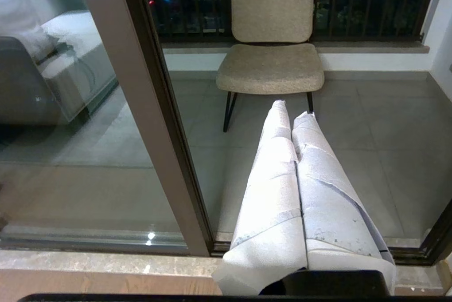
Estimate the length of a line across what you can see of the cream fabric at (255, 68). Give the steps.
Actual span: about 62.7 cm
Edges: (218, 69), (322, 68)
Apparent span = sqrt((322 - 218)^2 + (69 - 68)^2) = 104 px
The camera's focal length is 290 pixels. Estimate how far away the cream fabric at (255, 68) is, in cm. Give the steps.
Distance from the camera = focal length * actual span / apparent span = 290 * 62.7 / 104 = 174.8 cm
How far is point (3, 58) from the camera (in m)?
0.707
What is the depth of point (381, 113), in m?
1.965
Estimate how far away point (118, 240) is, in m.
1.323
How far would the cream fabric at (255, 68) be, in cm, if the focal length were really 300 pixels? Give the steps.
Distance from the camera = focal length * actual span / apparent span = 300 * 62.7 / 104 = 180.9 cm
